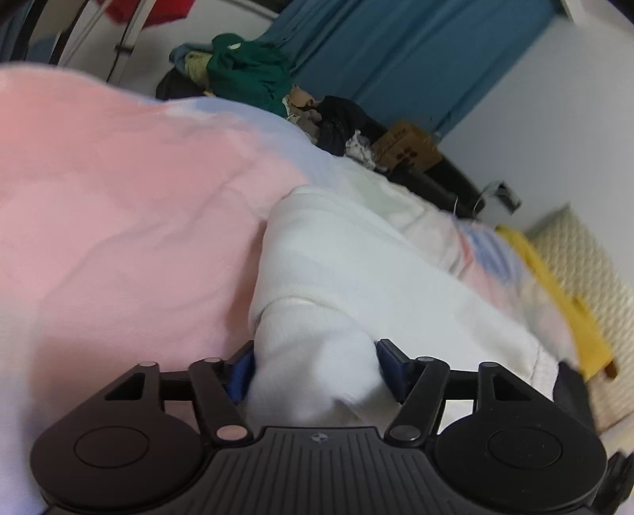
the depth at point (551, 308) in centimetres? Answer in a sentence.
The depth is 77.0 centimeters.
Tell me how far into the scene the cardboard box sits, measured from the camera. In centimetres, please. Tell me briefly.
Roughly 170.8 centimeters.
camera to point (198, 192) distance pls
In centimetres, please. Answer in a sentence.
It's 26.7 centimeters away.
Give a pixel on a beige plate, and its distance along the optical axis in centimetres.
I can't find the beige plate in this picture.
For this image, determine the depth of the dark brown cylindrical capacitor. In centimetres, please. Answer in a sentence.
I can't find the dark brown cylindrical capacitor in this picture.
